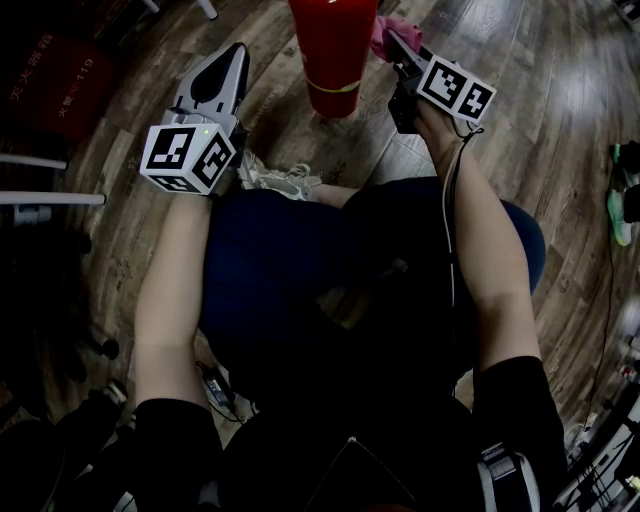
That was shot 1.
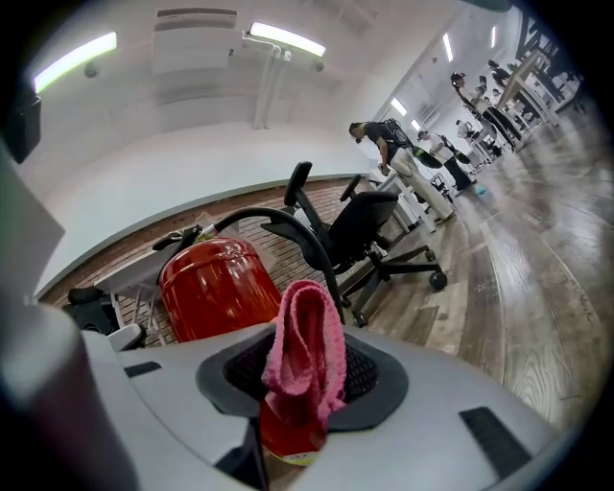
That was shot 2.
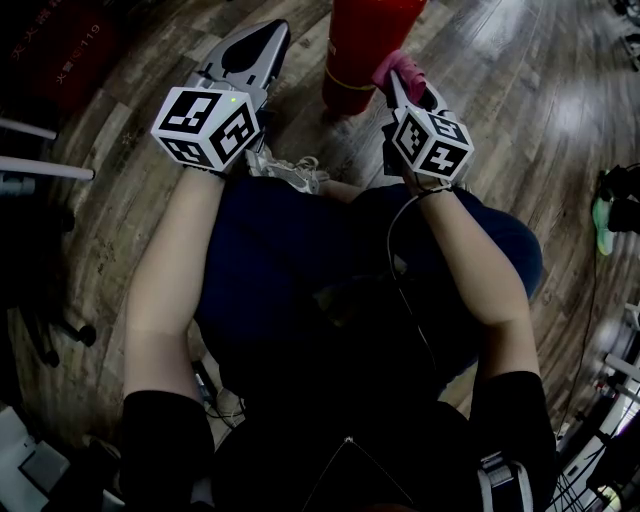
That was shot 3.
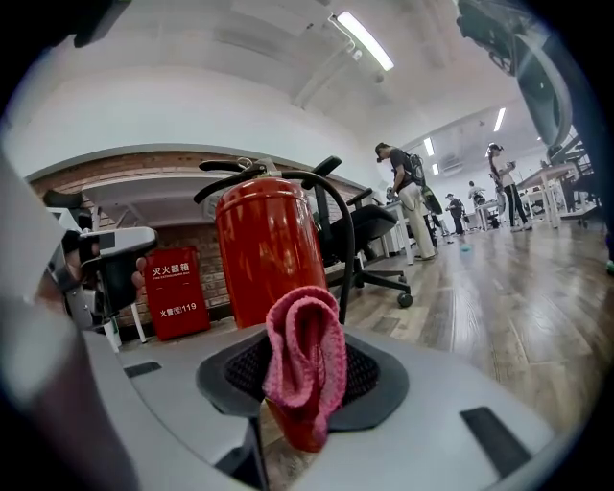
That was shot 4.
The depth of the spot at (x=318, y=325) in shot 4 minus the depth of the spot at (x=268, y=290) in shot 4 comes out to -0.04 metres.
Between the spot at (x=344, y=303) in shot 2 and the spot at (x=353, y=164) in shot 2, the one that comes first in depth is the spot at (x=344, y=303) in shot 2.
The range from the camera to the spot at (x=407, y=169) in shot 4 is 1.36 metres.
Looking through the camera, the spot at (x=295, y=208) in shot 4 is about 0.15 metres away.
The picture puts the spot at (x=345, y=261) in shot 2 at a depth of 0.81 metres.
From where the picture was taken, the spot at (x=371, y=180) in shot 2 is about 2.37 metres away.
